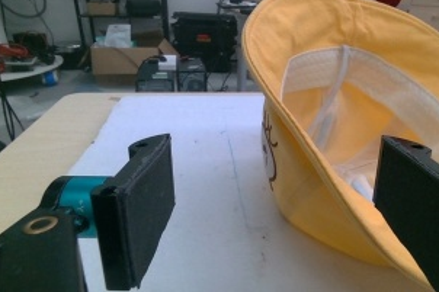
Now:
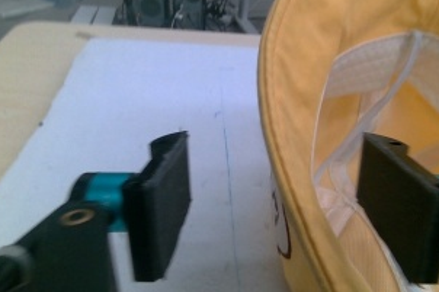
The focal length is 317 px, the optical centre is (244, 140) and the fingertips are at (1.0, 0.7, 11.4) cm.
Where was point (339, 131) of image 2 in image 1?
[309, 119]
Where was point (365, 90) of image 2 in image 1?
[320, 86]
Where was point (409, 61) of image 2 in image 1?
[344, 65]
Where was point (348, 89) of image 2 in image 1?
[307, 83]
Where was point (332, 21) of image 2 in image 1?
[284, 31]
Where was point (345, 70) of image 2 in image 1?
[301, 68]
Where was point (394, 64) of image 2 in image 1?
[335, 67]
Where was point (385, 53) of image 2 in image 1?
[327, 59]
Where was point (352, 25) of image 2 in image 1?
[299, 37]
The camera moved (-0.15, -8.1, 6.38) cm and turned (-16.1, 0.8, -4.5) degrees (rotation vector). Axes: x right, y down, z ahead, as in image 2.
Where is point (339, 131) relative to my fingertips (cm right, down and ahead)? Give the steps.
In image 1: (309, 119)
Lens distortion: small
Corrected for the turn = (309, 119) rotated by (16.1, -0.8, 4.5) degrees = (313, 31)
Disparity in y = 31 - 131 = -100 px
Pixels from centre = 31 - 140 = -109 px
Depth = (focal length * move down - pixels from centre * move ahead) / disparity = (317 * (-8.1) - (-109) * 6.38) / (-100) = (-2567.7 - (-695.42)) / (-100) = -1872.28 / (-100) = 18.7 cm
Right of the camera = (x - centre x) * depth / focal length = (339 - 244) * 18.7 / 317 = 5.6 cm
Down from the camera = (y - centre y) * depth / focal length = (131 - 140) * 18.7 / 317 = -0.5 cm
From the fingertips = (right, down, depth) - fingertips = (5.6, -0.5, 18.7) - (1.0, 0.7, 11.4) = (4.6, -1.2, 7.3) cm
Between the fingers? no
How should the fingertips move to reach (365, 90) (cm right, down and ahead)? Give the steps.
In image 1: (320, 86)
Lens distortion: small
Corrected for the turn = (320, 86) rotated by (16.1, -0.8, 4.5) degrees = (330, -6)
Disparity in y = -6 - 90 = -96 px
Pixels from centre = -6 - 140 = -146 px
Depth = (focal length * move down - pixels from centre * move ahead) / disparity = (317 * (-8.1) - (-146) * 6.38) / (-96) = (-2567.7 - (-931.48)) / (-96) = -1636.22 / (-96) = 17.0 cm
Right of the camera = (x - centre x) * depth / focal length = (365 - 244) * 17.0 / 317 = 6.5 cm
Down from the camera = (y - centre y) * depth / focal length = (90 - 140) * 17.0 / 317 = -2.7 cm
From the fingertips = (right, down, depth) - fingertips = (6.5, -2.7, 17.0) - (1.0, 0.7, 11.4) = (5.5, -3.4, 5.6) cm
Between the fingers? no
